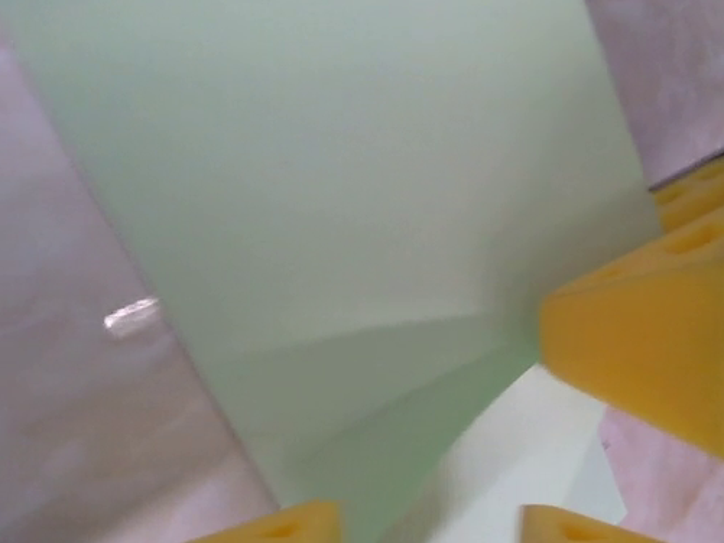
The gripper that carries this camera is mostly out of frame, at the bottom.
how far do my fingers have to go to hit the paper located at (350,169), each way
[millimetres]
left: 18mm, up: 46mm, forward: 62mm
